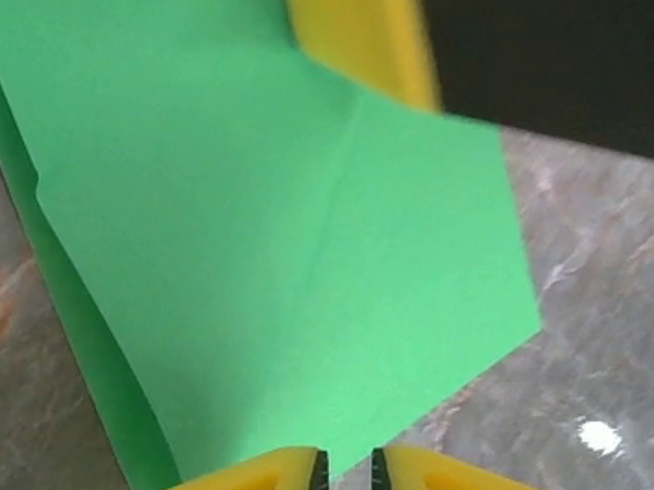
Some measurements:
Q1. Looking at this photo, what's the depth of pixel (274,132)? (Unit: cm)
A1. About 12.1 cm

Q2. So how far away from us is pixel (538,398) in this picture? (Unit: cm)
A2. About 16.5 cm

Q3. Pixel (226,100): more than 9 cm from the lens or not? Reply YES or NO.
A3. YES

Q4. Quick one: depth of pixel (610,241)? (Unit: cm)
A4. About 17.8 cm

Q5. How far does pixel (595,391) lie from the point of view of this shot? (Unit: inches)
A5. About 7.0 in

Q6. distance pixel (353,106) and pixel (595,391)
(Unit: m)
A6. About 0.098 m

